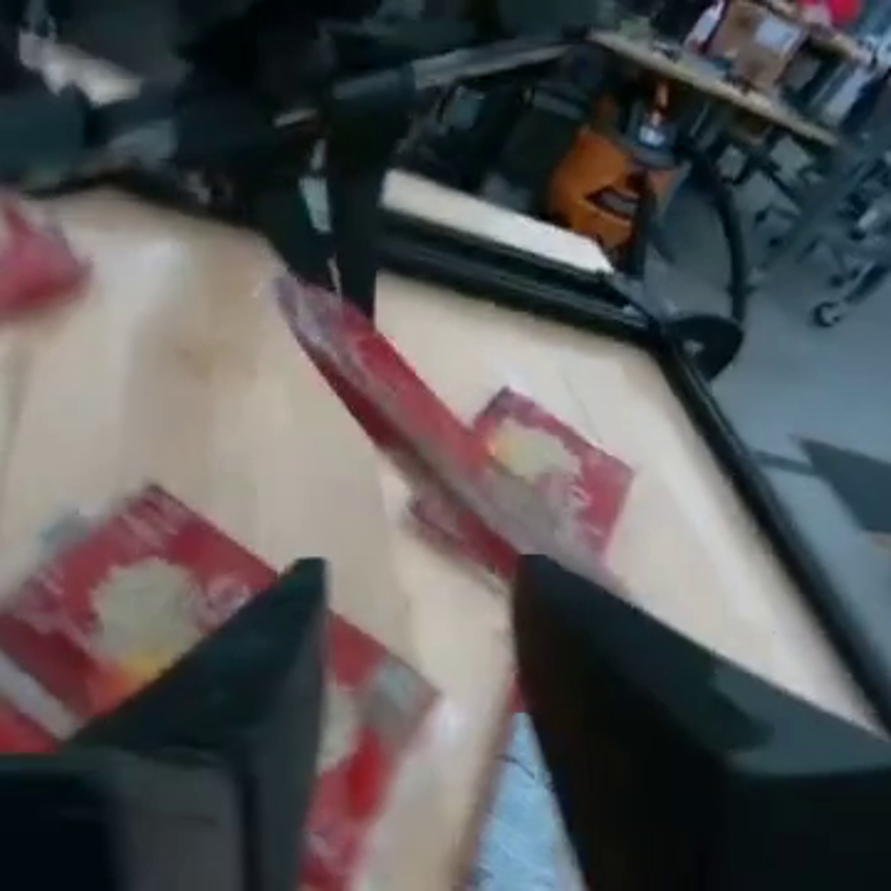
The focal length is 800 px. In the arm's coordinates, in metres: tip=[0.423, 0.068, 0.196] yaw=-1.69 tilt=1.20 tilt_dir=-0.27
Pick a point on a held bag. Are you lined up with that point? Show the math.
Held bag: pixel (387, 397)
Where the gripper would land if lowered vertically: below the picture
Gap right in the picture ≈ 0.007 m
Gap up in the picture ≈ 0.063 m
Picture right, in the arm's axes = (cos(yaw), sin(yaw)) = (cos(-1.69), sin(-1.69)) = (-0.119, -0.993)
Picture up, in the arm's axes = (-sin(yaw), cos(yaw)) = (0.993, -0.119)
Move = gap right × picture right + gap up × picture up = 0.007 × (-0.119, -0.993) + 0.063 × (0.993, -0.119) = (0.062, -0.014) m
New position = tip + move = (0.423, 0.068) + (0.062, -0.014) = (0.485, 0.054) m
Length of the move = √(0.062² + (-0.014)²) = 0.064 m
Lined up (within 0.02 m)? 0.064 ≥ 0.02, so no
